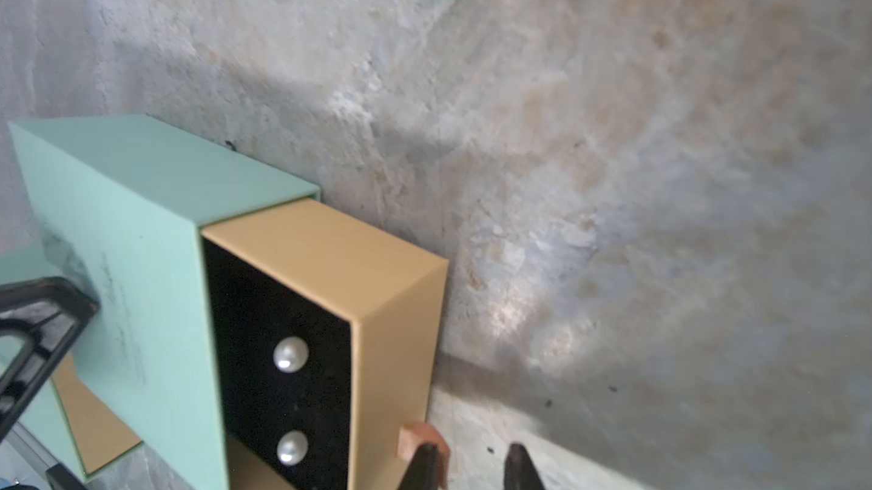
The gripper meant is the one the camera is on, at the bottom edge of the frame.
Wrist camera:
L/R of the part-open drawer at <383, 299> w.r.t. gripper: Left.
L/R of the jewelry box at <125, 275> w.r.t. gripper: Left.
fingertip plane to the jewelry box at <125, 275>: 3.2 cm.
